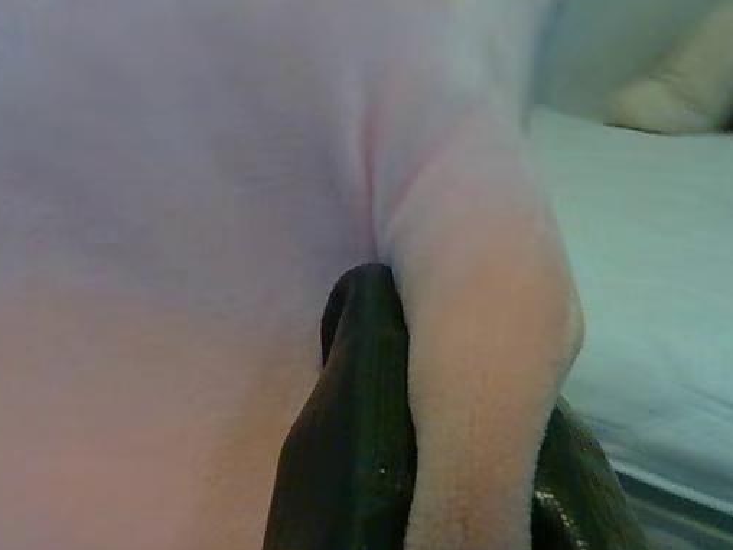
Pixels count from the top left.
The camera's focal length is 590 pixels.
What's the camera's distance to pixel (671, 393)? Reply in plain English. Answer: About 430 millimetres.
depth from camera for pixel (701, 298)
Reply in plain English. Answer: Looks like 529 millimetres.
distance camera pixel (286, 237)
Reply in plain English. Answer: I'd estimate 108 millimetres.
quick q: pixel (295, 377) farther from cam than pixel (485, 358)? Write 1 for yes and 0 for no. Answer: 1
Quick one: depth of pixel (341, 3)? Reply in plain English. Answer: Close to 116 millimetres.
